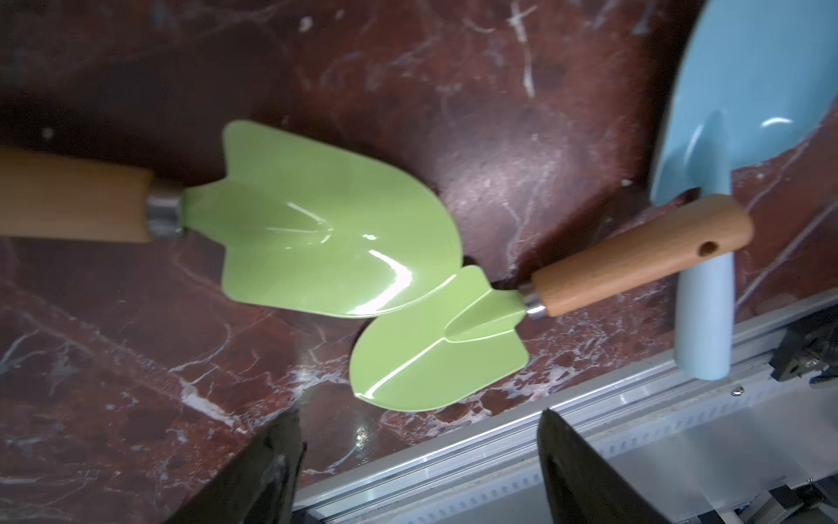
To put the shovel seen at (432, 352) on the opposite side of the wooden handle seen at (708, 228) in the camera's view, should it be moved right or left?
right
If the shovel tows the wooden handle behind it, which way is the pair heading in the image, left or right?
left
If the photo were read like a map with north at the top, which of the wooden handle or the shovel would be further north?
the wooden handle
